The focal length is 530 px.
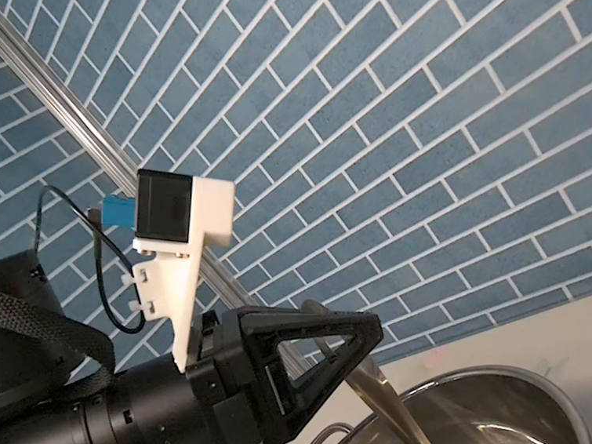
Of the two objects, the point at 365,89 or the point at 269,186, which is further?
the point at 269,186

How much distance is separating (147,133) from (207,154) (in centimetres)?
12.0

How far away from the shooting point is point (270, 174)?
86.5 cm

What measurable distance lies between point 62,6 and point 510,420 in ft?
2.814

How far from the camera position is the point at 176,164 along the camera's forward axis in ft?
3.142

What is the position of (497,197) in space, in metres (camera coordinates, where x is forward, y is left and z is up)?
(0.684, -0.269, 0.029)

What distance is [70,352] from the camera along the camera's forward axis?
28.2 cm

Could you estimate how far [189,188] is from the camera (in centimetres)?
27.8

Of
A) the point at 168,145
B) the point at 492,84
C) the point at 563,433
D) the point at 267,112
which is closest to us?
the point at 563,433

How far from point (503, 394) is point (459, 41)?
399mm

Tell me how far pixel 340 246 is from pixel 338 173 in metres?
0.128

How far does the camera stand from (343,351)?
29.4 centimetres

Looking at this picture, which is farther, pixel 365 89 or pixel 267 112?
pixel 267 112

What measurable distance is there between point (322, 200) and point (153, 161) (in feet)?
1.079

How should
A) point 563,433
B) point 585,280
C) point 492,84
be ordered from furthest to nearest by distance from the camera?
point 585,280, point 492,84, point 563,433

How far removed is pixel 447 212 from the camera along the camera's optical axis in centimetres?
73.5

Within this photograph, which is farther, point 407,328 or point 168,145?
point 168,145

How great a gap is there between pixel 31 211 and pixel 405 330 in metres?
0.633

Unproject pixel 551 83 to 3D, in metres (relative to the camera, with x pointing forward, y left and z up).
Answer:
(0.585, -0.287, 0.142)

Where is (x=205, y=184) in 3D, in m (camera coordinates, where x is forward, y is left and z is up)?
(0.277, 0.043, 0.015)

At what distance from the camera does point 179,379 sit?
268 mm

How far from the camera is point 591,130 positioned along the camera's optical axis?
583 millimetres

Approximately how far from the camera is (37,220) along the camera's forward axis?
0.853m
